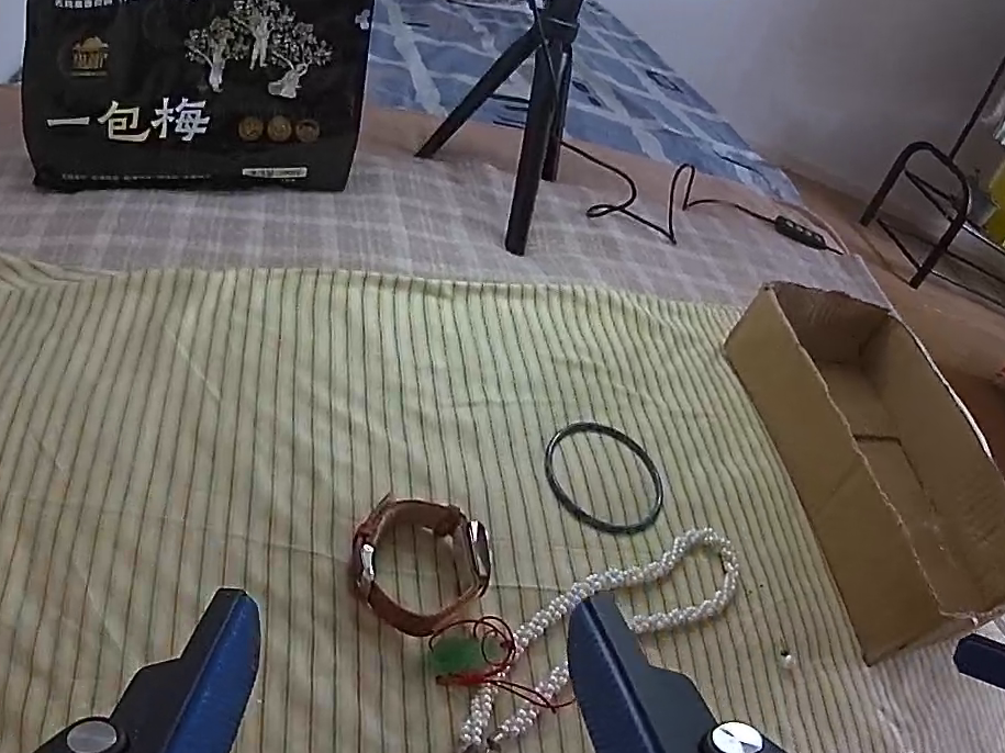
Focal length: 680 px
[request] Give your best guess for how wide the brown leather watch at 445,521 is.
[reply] About 5.8 centimeters
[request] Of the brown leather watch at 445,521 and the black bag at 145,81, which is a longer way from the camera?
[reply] The black bag
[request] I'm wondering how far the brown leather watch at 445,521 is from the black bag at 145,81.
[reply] About 33.9 centimeters
